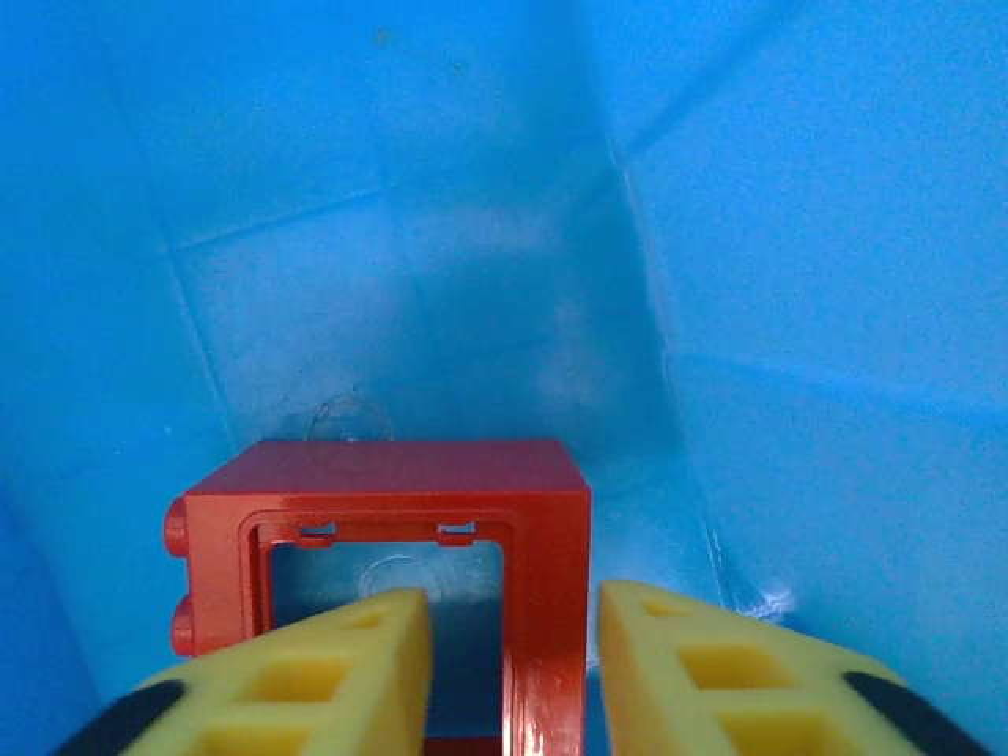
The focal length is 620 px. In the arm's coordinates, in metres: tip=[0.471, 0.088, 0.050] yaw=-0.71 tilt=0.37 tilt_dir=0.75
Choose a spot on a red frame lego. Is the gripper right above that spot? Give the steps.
Red frame lego: pixel (523, 495)
Going straight down, the gripper lands at: (513, 611)
Offset right in the image ≈ 0.001 m
Offset up in the image ≈ 0.018 m
Image right, in the arm's axes = (cos(yaw), sin(yaw)) = (cos(-0.71), sin(-0.71)) = (0.758, -0.652)
Image up, in the arm's axes = (-sin(yaw), cos(yaw)) = (0.652, 0.758)
Move = offset right × image right + offset up × image up = 0.001 × (0.758, -0.652) + 0.018 × (0.652, 0.758) = (0.012, 0.013) m
Target = tip + move = (0.471, 0.088) + (0.012, 0.013) = (0.483, 0.101) m
Distance to move = √(0.012² + 0.013²) = 0.018 m
Lined up (within 0.02 m)? 0.018 < 0.02, so yes
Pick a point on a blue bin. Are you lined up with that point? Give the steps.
Blue bin: pixel (274, 287)
Going straight down, the gripper lands at: (513, 611)
Offset right in the image ≈ -0.042 m
Offset up in the image ≈ 0.052 m
Image right, in the arm's axes = (cos(yaw), sin(yaw)) = (cos(-0.71), sin(-0.71)) = (0.758, -0.652)
Image up, in the arm's axes = (-sin(yaw), cos(yaw)) = (0.652, 0.758)
Move = offset right × image right + offset up × image up = -0.042 × (0.758, -0.652) + 0.052 × (0.652, 0.758) = (0.002, 0.067) m
Target = tip + move = (0.471, 0.088) + (0.002, 0.067) = (0.473, 0.155) m
Distance to move = √(0.002² + 0.067²) = 0.067 m
Lined up (within 0.02 m)? 0.067 ≥ 0.02, so no
